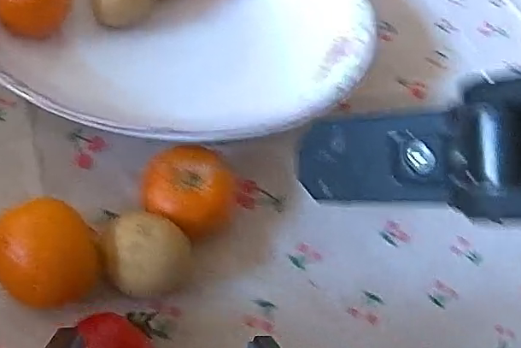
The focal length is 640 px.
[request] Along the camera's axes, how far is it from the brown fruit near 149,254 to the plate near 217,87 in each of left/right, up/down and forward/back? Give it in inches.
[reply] 1.0 in to the right / 2.5 in up / 2.7 in forward
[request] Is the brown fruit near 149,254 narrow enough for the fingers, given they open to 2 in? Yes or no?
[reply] yes
